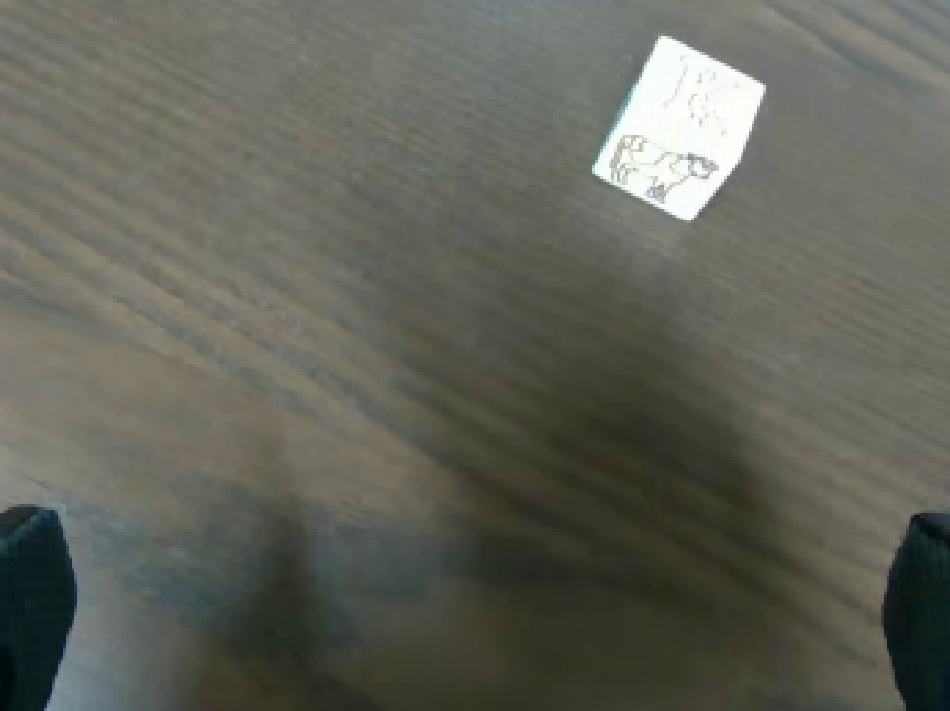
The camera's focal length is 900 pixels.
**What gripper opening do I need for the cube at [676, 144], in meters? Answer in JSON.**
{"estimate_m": 0.031}

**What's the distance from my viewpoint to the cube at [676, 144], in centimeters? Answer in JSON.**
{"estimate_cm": 21.9}

